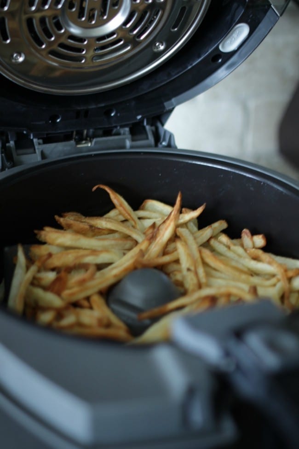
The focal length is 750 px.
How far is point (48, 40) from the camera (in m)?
0.597
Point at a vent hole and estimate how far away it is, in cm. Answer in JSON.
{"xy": [66, 57], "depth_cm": 61.8}
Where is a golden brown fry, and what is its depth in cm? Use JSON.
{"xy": [194, 299], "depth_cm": 52.7}
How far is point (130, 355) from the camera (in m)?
0.424
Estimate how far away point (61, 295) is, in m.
0.533
